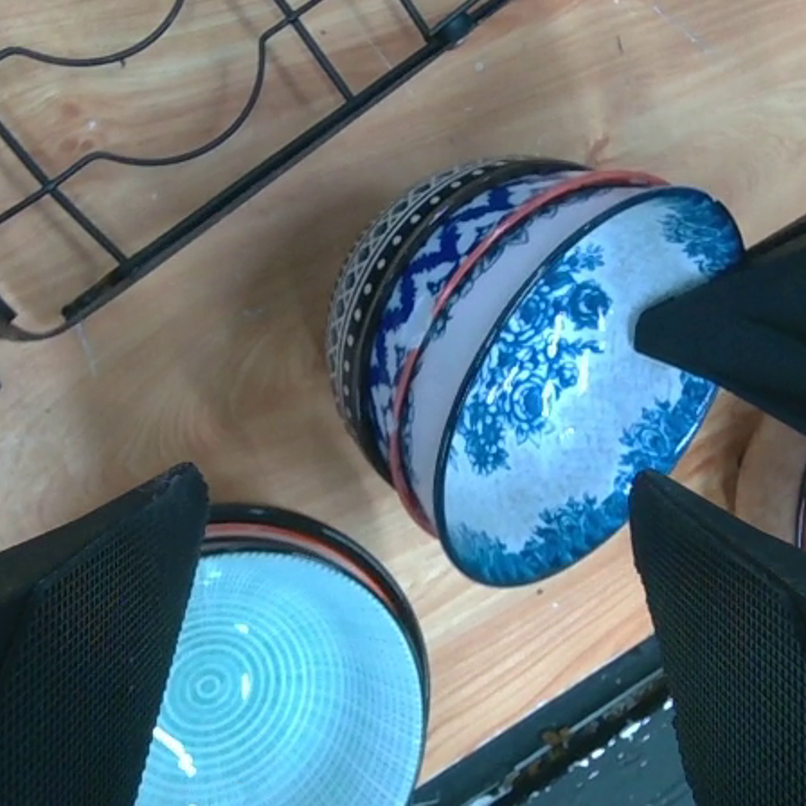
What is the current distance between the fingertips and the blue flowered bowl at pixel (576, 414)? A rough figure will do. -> About 4 inches.
